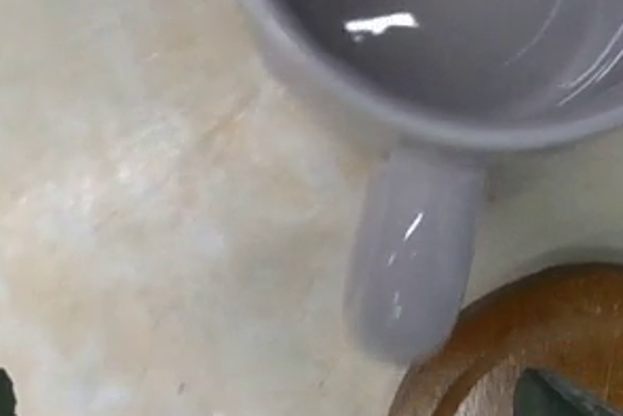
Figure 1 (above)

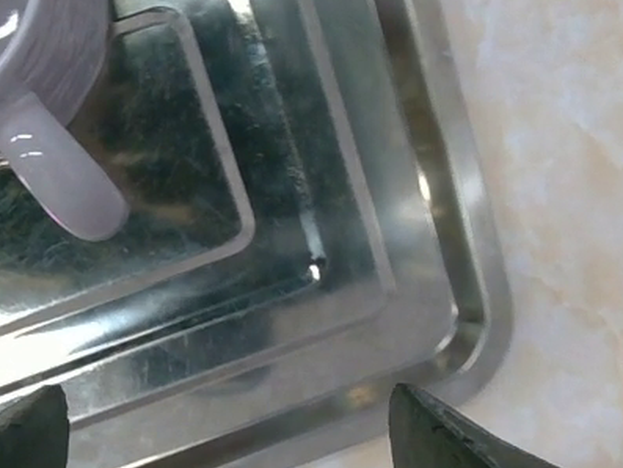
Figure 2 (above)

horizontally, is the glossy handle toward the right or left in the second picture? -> left
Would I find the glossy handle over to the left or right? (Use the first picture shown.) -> right
